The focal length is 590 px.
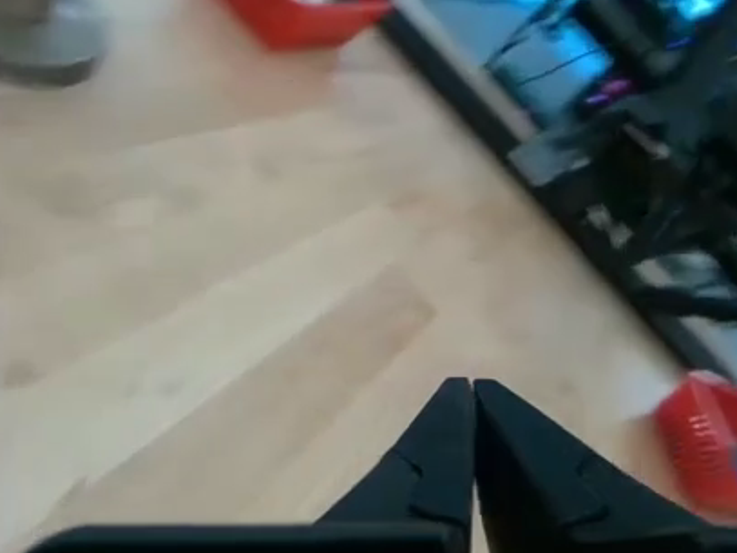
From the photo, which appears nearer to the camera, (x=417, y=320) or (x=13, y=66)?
(x=13, y=66)

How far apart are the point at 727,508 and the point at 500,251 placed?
29.1 cm

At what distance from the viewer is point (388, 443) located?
0.321 m

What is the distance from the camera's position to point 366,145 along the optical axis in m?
0.502

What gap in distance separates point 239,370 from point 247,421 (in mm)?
27

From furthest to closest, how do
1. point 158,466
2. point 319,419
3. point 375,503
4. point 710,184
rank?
point 710,184 → point 319,419 → point 158,466 → point 375,503

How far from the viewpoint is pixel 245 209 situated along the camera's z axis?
0.367 m

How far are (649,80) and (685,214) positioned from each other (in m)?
0.601

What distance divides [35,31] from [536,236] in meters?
0.453

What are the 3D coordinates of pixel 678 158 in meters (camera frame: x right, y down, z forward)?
(0.244, -0.093, 0.445)

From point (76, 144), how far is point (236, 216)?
90mm

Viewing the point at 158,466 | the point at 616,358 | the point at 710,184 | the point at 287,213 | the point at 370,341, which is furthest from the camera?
the point at 616,358

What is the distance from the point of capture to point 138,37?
408 millimetres

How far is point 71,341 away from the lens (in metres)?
0.256

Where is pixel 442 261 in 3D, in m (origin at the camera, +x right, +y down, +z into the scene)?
(0.060, -0.011, 0.465)

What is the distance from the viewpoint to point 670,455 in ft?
1.601

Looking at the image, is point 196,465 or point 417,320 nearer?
point 196,465

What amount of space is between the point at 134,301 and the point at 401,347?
16.3cm

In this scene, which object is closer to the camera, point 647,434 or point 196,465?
point 196,465

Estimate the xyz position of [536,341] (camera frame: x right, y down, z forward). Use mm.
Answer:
(140, 54, 477)

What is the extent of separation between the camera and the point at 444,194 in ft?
1.751

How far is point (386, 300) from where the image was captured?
39.5 cm

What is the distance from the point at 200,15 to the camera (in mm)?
469
